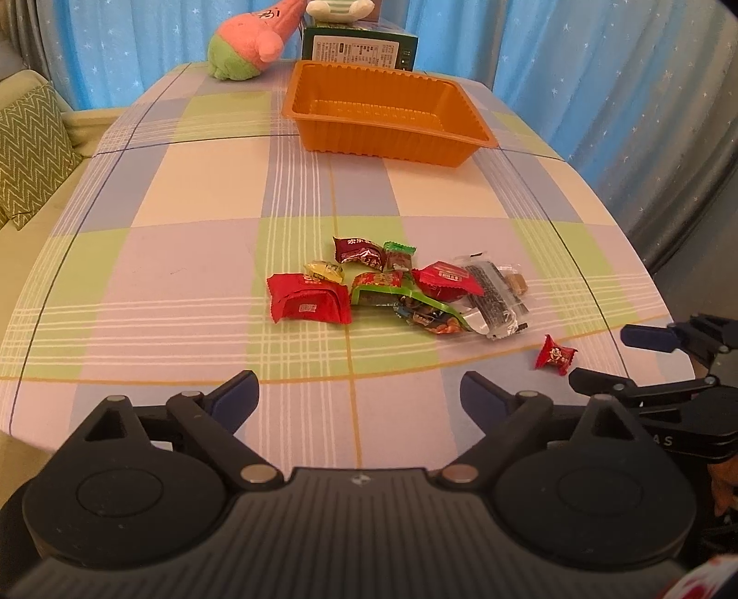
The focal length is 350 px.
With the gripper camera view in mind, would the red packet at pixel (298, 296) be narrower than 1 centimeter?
nope
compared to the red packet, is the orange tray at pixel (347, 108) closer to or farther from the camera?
farther
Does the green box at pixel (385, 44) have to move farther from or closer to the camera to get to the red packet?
closer
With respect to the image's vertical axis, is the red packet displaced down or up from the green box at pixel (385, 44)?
down
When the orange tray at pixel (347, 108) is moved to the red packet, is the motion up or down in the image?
down
